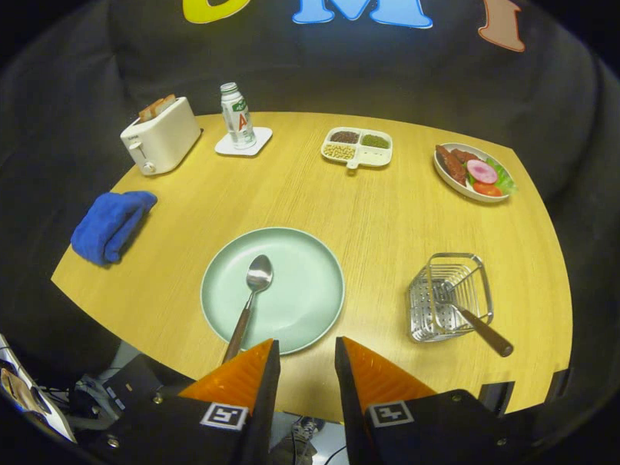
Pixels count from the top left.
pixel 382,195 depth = 444 mm
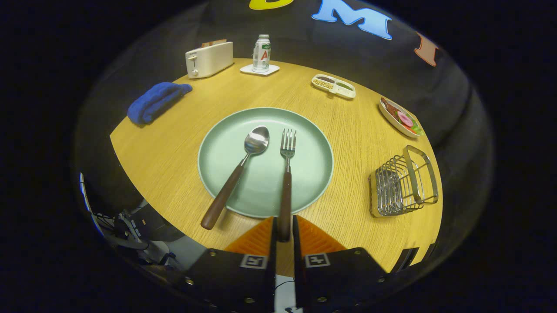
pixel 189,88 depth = 327 mm
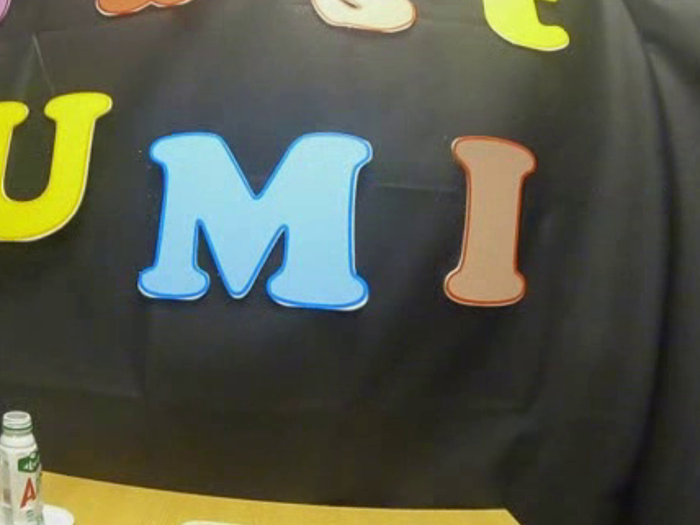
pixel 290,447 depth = 527 mm
